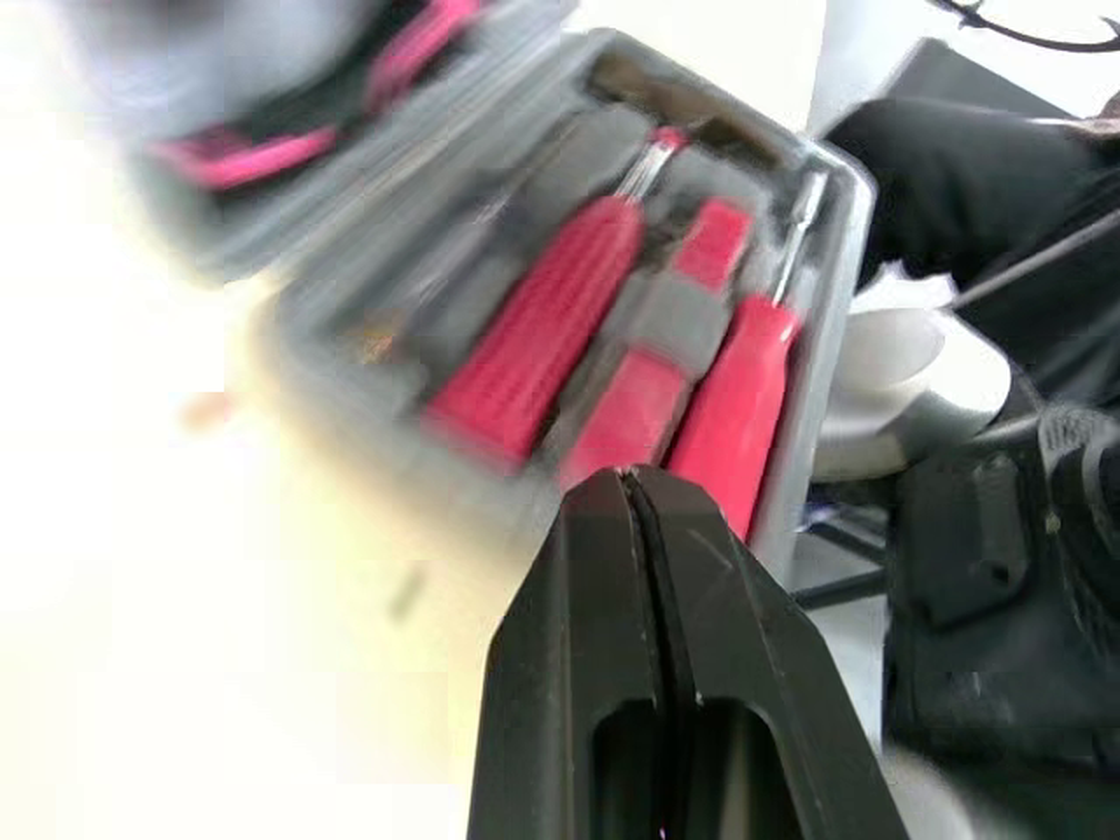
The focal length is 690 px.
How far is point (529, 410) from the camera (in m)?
0.153
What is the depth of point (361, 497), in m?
0.140
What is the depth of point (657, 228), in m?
0.206
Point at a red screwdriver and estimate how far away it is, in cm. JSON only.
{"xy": [725, 441], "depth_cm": 16.4}
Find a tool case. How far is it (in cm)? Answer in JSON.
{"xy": [538, 105], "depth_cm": 21.7}
